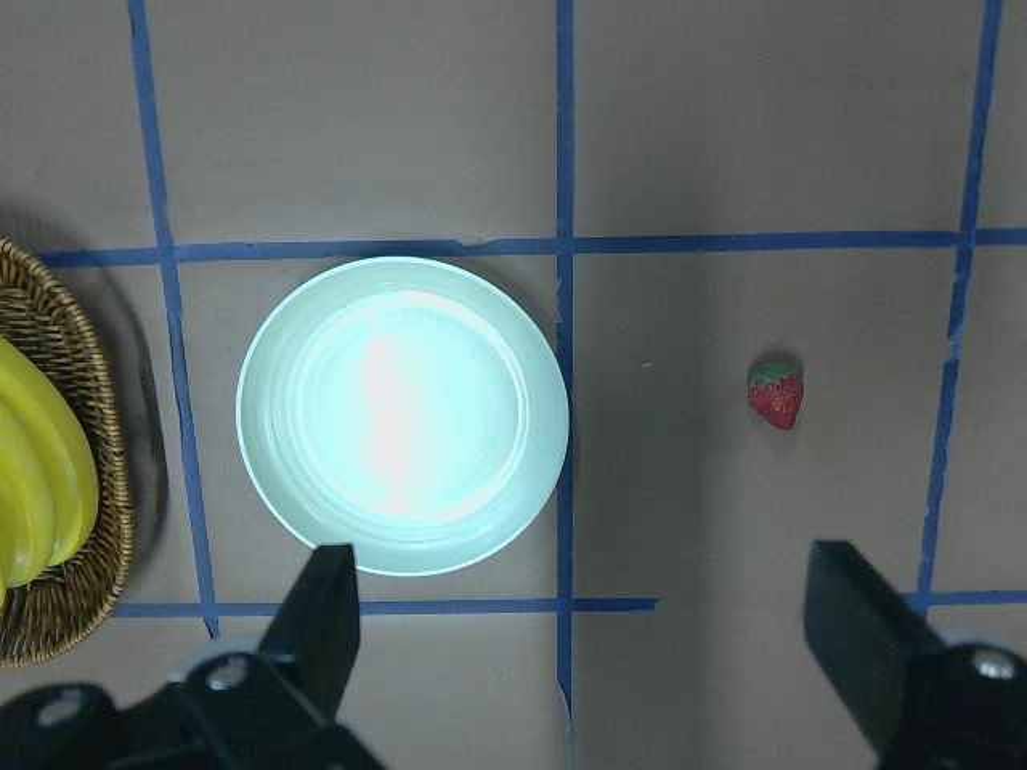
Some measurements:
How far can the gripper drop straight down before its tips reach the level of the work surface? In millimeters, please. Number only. 309
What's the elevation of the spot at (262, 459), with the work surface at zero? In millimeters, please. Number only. 18
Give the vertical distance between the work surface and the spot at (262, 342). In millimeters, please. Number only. 20
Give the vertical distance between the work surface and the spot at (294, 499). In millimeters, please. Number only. 16
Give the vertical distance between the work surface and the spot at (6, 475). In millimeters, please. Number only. 75
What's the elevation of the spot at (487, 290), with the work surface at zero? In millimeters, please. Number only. 23
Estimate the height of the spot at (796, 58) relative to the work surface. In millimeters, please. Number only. 0
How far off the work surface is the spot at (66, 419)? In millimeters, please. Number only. 33
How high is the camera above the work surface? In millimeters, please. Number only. 455
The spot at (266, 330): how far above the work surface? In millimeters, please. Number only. 21
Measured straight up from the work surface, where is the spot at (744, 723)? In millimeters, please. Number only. 0
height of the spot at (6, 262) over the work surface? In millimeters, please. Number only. 19
